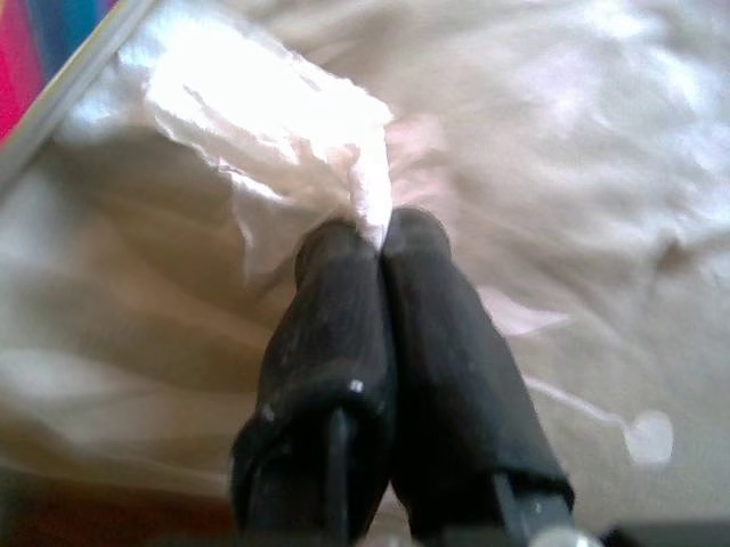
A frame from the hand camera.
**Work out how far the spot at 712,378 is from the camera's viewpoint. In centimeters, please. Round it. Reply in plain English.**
Along the camera's viewing axis, the spot at 712,378 is 16 cm out.

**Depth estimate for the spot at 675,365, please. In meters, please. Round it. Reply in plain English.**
The depth of the spot at 675,365 is 0.15 m.

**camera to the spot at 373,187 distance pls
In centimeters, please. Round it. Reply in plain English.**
The spot at 373,187 has a depth from the camera of 8 cm.

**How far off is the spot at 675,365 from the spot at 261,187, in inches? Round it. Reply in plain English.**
In the real scene, the spot at 261,187 and the spot at 675,365 are separated by 6 in, point to point.

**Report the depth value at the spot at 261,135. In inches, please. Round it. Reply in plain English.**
Looking through the camera, the spot at 261,135 is about 4 in away.

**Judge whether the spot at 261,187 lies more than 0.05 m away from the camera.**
Yes

